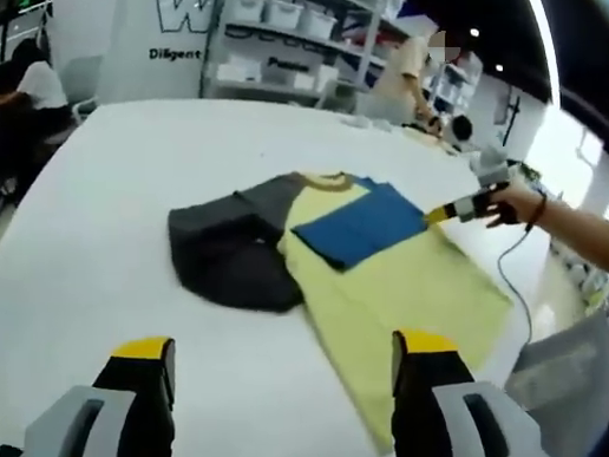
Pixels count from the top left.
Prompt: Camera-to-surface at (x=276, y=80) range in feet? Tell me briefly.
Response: It's roughly 8.2 ft from the lens.

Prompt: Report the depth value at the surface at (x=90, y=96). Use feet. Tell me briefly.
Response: I'd say 3.8 ft.

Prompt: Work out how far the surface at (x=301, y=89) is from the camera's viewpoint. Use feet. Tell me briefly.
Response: The camera is 7.1 ft from the surface at (x=301, y=89).

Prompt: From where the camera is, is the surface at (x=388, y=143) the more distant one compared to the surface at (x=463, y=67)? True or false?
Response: False.

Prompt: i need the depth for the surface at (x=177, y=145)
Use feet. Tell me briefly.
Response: It's roughly 1.5 ft from the lens.

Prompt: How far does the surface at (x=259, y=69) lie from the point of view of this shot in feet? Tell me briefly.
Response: The depth is 6.6 ft.

